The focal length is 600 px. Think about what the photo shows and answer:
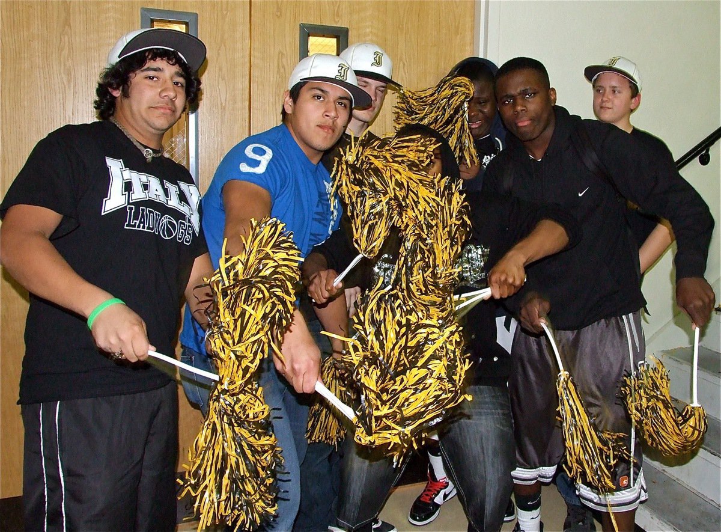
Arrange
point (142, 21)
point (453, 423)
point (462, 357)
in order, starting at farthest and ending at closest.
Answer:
1. point (142, 21)
2. point (453, 423)
3. point (462, 357)

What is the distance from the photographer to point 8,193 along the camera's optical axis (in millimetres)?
1367

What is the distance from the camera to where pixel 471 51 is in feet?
10.0

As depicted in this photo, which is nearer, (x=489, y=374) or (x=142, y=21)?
(x=489, y=374)

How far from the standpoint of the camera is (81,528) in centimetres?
144

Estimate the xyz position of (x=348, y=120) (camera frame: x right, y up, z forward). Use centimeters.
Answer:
(-4, 45, 186)

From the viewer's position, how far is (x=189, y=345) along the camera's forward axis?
180cm

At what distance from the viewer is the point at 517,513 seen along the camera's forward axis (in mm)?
2203

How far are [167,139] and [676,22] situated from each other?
266 centimetres

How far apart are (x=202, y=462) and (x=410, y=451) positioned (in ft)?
2.13

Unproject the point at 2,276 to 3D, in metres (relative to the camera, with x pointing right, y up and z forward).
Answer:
(-1.57, -0.04, 2.64)

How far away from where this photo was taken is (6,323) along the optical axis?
2.64 m

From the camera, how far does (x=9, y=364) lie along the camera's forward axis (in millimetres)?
2650

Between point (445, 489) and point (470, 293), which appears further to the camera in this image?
point (445, 489)

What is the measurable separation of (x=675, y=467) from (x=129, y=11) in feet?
10.2

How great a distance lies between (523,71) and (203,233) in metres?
1.21

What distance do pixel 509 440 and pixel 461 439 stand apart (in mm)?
150

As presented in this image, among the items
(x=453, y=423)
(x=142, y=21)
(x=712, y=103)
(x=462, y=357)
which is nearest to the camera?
(x=462, y=357)

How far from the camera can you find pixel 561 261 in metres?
2.03

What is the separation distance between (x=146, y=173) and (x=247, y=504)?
0.87 m

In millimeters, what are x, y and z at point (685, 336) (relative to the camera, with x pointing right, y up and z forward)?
(1772, -386, 3271)

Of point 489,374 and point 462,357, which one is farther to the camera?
point 489,374

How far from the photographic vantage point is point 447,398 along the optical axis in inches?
51.9
